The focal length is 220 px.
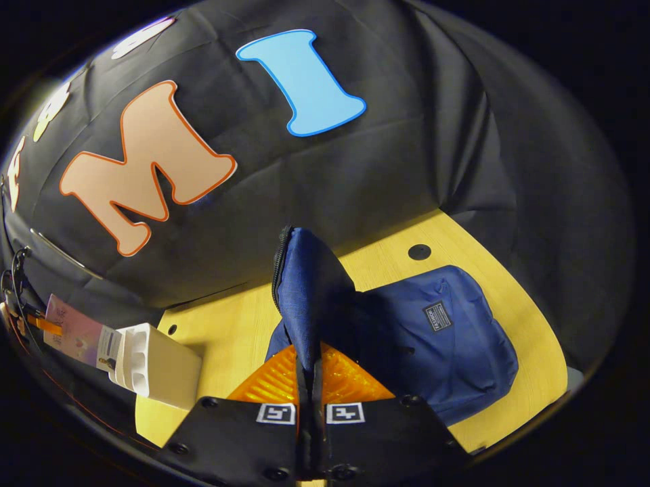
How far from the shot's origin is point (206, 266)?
0.489m

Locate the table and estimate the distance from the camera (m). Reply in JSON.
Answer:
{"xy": [230, 331], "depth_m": 0.488}

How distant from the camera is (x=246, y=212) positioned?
1.416 ft

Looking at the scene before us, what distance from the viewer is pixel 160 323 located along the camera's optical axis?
0.612 m

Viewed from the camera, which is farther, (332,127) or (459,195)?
(459,195)

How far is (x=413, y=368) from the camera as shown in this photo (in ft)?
0.725

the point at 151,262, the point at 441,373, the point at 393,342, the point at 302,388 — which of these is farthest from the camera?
the point at 151,262

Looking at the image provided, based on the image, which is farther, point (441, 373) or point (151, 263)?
point (151, 263)

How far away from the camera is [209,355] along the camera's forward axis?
0.440 meters

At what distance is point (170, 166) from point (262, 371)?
0.416 metres

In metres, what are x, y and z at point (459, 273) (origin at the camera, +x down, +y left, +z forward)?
(0.054, -0.221, 0.306)

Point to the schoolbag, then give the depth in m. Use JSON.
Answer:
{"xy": [434, 337], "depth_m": 0.243}

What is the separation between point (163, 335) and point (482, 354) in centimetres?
61.7

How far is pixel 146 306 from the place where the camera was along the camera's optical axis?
1.860 ft

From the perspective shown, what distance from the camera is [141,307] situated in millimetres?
568

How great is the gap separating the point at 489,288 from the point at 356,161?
395 mm

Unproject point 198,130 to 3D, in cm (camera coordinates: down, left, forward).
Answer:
(-23.6, 22.4, 29.6)

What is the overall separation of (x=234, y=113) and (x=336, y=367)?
17.04 inches

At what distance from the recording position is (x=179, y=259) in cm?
44.9
